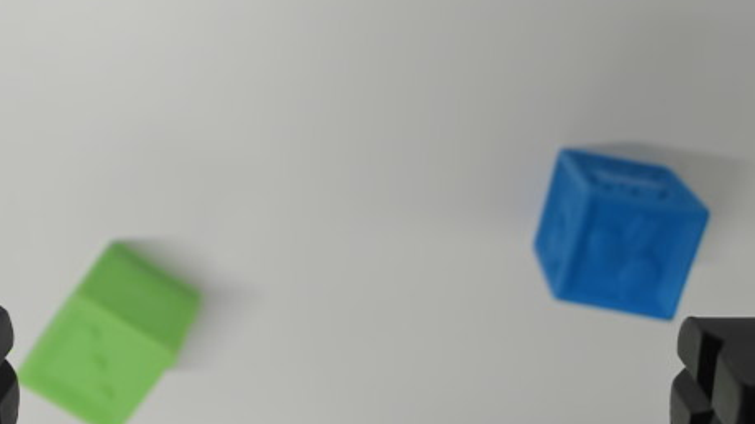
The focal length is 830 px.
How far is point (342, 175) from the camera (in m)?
0.409
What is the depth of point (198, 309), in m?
0.431
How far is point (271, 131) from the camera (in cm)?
40.4
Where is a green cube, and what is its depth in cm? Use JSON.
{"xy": [112, 339], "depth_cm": 37.9}
